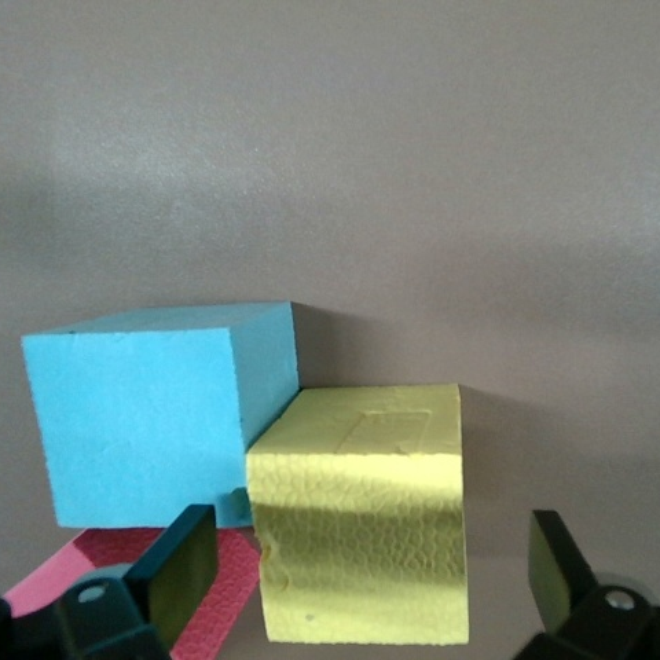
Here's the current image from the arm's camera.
Operator: With the camera turned upside down around its lens axis, which side of the yellow foam cube at (x=363, y=516) would the crimson foam cube at (x=226, y=594) be on, right or left?
Robot: right
Operator: With the camera held level facing south, which way from centre lies the light blue foam cube at (x=157, y=404), west or east?
Robot: east
Operator: Suppose the wrist-camera picture is spun 180 degrees. Of the light blue foam cube at (x=157, y=404) or the crimson foam cube at (x=226, y=594), which ends up closer to the image's bottom?
Robot: the light blue foam cube
